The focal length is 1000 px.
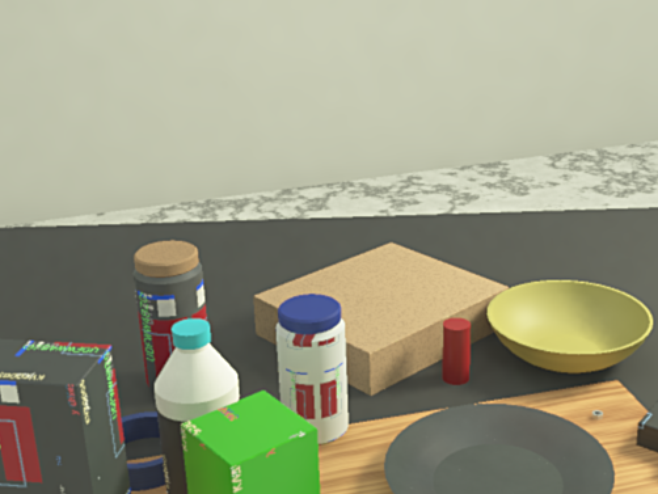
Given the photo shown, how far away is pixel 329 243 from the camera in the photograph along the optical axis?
4.633 ft

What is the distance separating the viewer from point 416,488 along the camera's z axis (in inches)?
33.96

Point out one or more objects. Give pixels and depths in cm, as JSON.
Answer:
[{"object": "box", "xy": [389, 311], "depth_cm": 109.4}, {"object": "plate", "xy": [500, 471], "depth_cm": 89.1}]

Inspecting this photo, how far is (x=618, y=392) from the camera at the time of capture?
39.81 inches

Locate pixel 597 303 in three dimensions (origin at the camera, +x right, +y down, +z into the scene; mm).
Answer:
(309, 65, 1134)

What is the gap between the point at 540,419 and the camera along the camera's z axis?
939 millimetres

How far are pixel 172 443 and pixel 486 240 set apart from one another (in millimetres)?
690

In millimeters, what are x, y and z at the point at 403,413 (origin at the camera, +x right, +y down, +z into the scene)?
(74, 166, 995)

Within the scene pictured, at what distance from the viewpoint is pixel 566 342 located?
1.105 meters

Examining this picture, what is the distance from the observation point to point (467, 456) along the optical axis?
91.4cm

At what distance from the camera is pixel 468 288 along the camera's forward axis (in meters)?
1.138

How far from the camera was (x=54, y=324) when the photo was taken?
1211 millimetres
